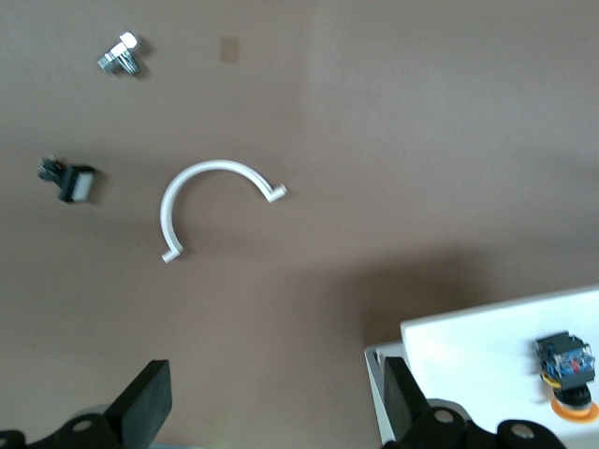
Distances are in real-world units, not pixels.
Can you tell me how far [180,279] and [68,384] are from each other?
26.4 centimetres

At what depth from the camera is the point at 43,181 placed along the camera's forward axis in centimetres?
49.5

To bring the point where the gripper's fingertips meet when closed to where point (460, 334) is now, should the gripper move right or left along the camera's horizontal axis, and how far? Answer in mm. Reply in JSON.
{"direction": "right", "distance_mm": 166}

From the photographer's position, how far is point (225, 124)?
489 mm

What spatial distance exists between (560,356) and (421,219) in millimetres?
241

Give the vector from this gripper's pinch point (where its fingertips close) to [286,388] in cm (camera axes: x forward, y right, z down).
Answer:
(43.6, -1.5, 20.4)

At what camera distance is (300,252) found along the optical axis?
0.54 m

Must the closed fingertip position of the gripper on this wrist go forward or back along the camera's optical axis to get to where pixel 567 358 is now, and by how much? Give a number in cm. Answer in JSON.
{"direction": "forward", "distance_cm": 19.6}

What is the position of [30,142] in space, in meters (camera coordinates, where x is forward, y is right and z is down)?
(0.483, -0.365, -0.116)

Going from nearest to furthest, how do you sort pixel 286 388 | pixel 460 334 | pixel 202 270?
pixel 460 334 < pixel 202 270 < pixel 286 388

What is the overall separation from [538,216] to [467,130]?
6.97 inches

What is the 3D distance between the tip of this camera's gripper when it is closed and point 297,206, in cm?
37.1

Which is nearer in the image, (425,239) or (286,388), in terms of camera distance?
(425,239)

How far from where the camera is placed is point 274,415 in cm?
61.3

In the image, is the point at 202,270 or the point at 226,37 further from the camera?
the point at 202,270

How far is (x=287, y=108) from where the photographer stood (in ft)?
1.60

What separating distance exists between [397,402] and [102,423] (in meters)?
0.10

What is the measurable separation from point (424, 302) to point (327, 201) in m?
0.23

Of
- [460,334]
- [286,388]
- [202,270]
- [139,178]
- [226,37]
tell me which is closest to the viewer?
[460,334]

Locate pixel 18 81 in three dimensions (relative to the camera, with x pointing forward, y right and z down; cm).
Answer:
(46.3, -36.6, -18.9)

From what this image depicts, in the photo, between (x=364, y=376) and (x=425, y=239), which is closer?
(x=425, y=239)

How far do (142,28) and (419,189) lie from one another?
427mm

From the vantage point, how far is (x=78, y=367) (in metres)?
0.57

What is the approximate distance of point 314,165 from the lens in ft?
1.67

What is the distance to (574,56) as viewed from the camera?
19.26 inches

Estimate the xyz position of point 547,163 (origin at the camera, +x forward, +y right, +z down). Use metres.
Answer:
(0.524, 0.357, -0.095)

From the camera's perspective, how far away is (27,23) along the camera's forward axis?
44.8 cm
